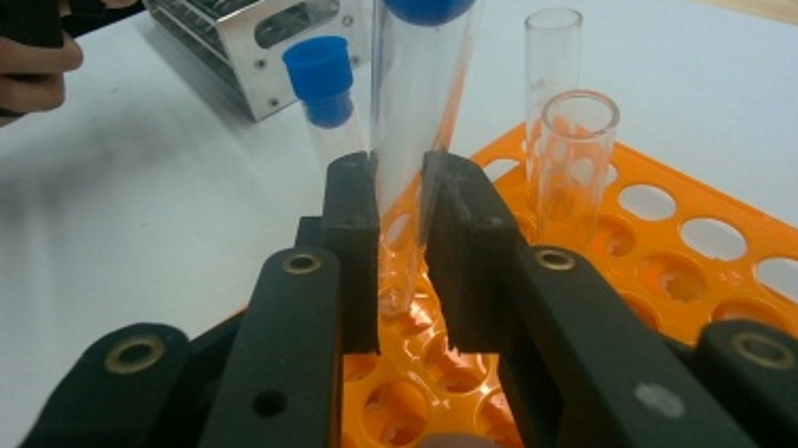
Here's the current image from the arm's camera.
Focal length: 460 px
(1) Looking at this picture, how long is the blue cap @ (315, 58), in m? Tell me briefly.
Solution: End to end, the blue cap @ (315, 58) spans about 0.022 metres.
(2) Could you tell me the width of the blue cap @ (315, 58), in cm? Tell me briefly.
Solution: The width across the blue cap @ (315, 58) works out to 1.4 centimetres.
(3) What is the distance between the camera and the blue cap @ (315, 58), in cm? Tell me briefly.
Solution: From the lens, the blue cap @ (315, 58) is about 11.0 centimetres away.
